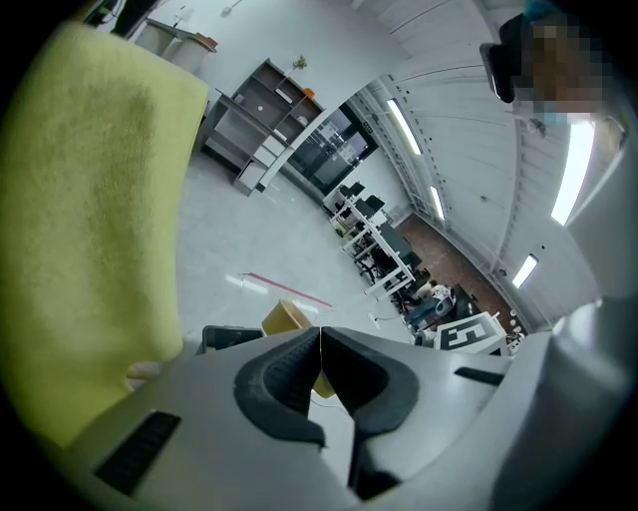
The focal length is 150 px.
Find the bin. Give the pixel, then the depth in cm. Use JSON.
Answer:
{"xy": [223, 336], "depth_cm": 37.2}

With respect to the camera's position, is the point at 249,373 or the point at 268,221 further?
the point at 268,221

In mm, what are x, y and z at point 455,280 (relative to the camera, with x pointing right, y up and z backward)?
(3776, -727, -3278)

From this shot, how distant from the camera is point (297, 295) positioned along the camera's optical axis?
1.101 meters

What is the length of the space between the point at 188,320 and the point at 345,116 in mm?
4733

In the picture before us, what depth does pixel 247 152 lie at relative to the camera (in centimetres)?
142.5

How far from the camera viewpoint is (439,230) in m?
4.032

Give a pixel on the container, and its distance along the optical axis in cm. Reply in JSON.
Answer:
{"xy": [283, 317], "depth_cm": 18.0}

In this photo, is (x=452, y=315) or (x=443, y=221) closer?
(x=452, y=315)

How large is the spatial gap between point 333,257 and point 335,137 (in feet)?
10.775

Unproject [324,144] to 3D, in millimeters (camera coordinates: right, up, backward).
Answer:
(166, 2883, -3411)

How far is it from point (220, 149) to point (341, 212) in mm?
2901

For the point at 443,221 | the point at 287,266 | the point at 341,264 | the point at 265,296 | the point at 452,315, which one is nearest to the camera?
the point at 265,296

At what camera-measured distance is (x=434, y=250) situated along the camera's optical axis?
3.973 meters

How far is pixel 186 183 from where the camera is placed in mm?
878

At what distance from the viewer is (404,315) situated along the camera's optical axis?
326.4 centimetres

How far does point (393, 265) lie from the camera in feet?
8.328

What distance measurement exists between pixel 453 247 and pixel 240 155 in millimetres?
5440

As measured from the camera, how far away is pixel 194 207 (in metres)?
0.834
